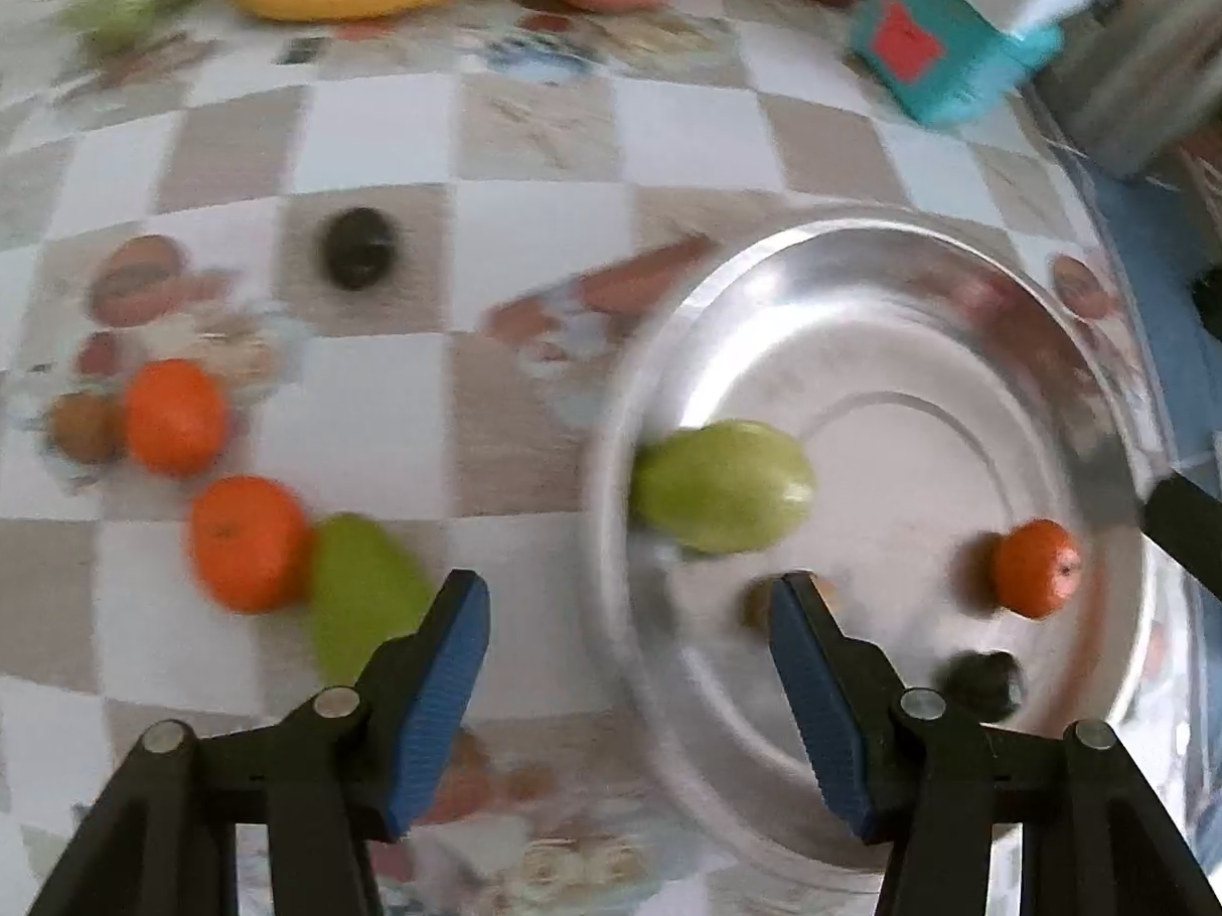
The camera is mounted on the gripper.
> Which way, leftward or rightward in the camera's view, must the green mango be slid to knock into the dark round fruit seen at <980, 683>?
rightward
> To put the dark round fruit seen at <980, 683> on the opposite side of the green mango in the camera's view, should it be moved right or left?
left
